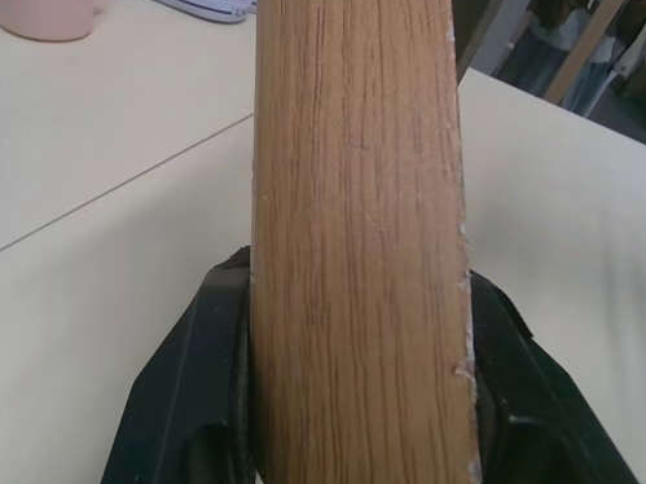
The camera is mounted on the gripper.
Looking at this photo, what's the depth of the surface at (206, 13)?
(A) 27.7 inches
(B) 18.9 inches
(B)
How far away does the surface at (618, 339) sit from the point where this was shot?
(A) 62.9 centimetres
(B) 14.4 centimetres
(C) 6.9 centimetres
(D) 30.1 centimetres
(D)
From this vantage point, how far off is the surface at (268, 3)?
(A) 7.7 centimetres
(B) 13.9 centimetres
(A)
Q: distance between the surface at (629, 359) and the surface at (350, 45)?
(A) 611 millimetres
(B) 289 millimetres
(B)
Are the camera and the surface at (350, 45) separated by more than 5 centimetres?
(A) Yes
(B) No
(A)
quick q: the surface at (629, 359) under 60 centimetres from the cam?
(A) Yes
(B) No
(A)
